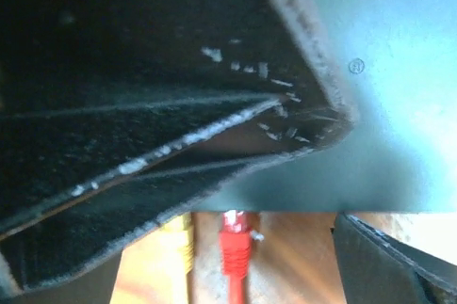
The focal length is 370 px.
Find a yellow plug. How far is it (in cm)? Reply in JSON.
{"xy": [175, 232], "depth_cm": 17.1}
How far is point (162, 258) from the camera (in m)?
0.193
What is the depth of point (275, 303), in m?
0.181
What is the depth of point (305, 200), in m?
0.145
